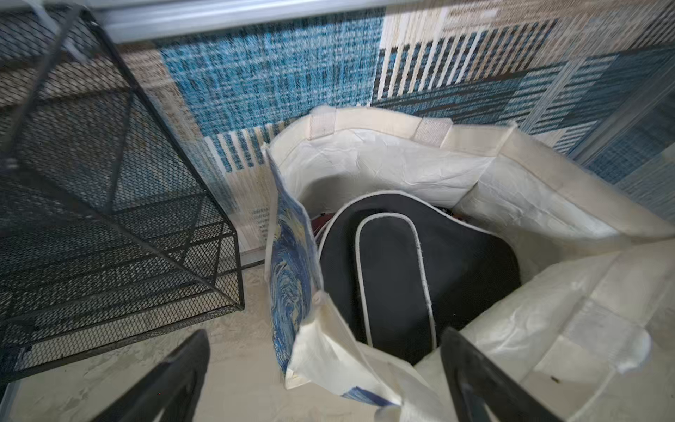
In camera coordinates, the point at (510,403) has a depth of 6.5 cm.
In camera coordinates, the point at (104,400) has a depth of 32.8 cm.
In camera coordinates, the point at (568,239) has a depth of 24.8 cm.
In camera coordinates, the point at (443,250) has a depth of 27.5 cm.
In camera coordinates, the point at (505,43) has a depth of 29.7 cm.
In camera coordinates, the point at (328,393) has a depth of 34.0 cm.
